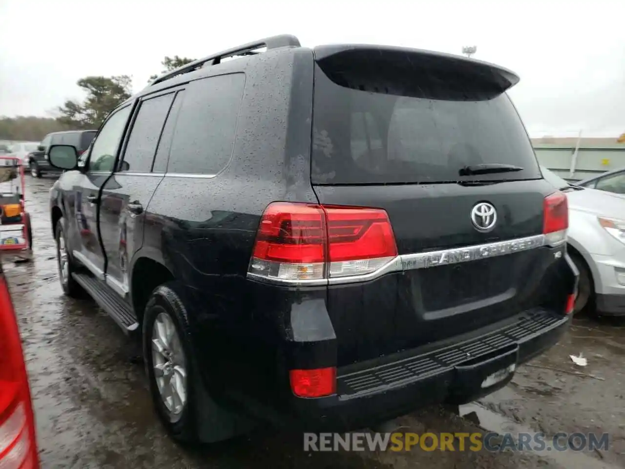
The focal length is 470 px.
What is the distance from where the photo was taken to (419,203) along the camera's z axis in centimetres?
189

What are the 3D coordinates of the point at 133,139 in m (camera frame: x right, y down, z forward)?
(-1.25, -0.66, 3.28)

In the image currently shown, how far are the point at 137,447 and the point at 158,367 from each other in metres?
0.43

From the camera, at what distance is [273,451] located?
2469 millimetres

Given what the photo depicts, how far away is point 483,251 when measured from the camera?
6.83 ft

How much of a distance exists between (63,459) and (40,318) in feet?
7.58

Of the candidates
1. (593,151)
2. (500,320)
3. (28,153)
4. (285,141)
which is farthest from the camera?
(28,153)

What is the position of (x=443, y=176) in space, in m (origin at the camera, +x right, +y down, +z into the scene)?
(0.57, -0.26, 2.06)

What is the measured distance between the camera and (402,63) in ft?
6.66

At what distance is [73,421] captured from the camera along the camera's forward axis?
273 cm

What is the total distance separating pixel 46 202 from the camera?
13.1 meters

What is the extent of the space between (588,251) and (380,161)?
312 centimetres

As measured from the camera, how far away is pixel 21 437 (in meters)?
1.30

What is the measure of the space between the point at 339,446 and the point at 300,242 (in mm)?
1387

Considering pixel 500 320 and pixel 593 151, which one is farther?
pixel 593 151

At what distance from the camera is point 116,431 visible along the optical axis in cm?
264

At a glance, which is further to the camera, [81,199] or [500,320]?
[81,199]

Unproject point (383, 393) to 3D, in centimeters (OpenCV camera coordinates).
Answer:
(27, 60, 176)

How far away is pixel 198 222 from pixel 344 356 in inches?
34.4

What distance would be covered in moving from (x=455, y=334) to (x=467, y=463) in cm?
81

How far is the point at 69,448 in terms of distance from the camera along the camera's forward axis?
2500mm

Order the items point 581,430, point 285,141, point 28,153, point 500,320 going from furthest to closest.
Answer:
point 28,153 → point 581,430 → point 500,320 → point 285,141

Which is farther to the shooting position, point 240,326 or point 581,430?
point 581,430
